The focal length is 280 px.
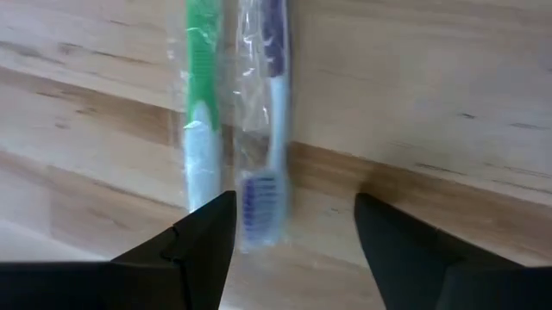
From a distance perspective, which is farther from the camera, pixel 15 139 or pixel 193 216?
pixel 15 139

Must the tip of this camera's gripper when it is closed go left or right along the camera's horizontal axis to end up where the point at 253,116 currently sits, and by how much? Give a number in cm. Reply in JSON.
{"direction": "left", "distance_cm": 2.0}

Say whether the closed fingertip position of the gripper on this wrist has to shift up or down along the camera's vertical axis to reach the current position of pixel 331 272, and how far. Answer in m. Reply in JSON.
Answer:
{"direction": "down", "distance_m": 0.031}

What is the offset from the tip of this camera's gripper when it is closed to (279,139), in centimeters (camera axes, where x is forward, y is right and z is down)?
(0.2, -0.9, -2.6)

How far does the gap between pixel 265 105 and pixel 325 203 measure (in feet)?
0.153

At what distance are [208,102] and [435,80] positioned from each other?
0.083m

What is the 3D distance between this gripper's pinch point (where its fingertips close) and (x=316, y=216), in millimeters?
11

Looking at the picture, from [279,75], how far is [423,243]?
73 mm

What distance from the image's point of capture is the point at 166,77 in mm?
121

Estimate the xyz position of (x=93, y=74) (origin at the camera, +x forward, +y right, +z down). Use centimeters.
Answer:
(13.0, -8.7, -3.9)

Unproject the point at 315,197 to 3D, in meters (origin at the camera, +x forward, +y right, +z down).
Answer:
(0.115, 0.015, 0.016)

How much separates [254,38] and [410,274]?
0.093 meters

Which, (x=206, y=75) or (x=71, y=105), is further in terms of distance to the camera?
(x=71, y=105)

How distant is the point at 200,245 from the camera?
0.214ft

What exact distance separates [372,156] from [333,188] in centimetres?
2.0

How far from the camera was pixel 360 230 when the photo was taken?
0.338 feet

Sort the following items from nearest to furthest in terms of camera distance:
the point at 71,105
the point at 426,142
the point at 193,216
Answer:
the point at 193,216, the point at 426,142, the point at 71,105

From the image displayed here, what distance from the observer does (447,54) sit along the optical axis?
9.2cm

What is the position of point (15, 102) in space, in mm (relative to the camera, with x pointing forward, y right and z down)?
(146, -139, -29)

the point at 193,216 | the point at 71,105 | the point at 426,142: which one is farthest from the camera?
the point at 71,105

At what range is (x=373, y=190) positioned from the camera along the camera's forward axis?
0.108 m

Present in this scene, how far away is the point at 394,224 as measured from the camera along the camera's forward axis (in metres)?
0.079

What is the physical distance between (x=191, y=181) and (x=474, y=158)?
108mm

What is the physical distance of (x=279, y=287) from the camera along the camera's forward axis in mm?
129

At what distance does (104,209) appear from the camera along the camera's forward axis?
0.147 metres

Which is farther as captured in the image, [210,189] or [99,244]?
[99,244]

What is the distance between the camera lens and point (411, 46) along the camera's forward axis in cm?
9.4
